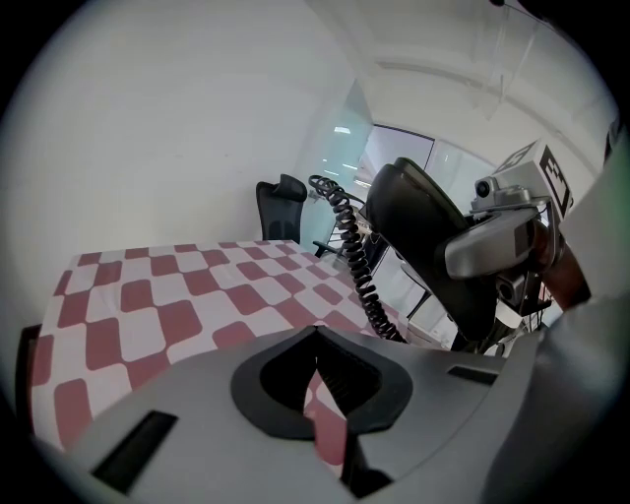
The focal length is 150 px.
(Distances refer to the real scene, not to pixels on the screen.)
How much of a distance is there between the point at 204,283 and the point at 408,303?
232.4 cm

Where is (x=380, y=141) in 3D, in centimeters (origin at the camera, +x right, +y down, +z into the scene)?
(95.2, -161.7, 174.1)

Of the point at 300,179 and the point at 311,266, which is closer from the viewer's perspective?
the point at 311,266

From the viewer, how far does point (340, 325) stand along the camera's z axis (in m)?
0.322

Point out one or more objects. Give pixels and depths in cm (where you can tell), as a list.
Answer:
- handset [425,246]: 8.6 cm
- cord [357,264]

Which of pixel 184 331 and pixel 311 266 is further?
pixel 311 266

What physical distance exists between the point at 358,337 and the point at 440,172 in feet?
7.441

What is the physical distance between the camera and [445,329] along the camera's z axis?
64.05 inches

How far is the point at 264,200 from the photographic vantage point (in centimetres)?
98.6

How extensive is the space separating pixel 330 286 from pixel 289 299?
0.160 meters

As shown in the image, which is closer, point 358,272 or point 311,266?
point 358,272

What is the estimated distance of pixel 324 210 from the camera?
177.9cm

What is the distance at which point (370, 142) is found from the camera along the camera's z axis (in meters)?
1.815

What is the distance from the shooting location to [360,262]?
0.337 ft

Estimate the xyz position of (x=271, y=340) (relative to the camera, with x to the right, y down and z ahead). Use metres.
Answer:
(-0.025, 0.050, 0.077)

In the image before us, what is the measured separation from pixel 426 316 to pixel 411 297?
0.381 meters

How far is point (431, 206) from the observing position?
79mm

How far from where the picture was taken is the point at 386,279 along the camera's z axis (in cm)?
195.9
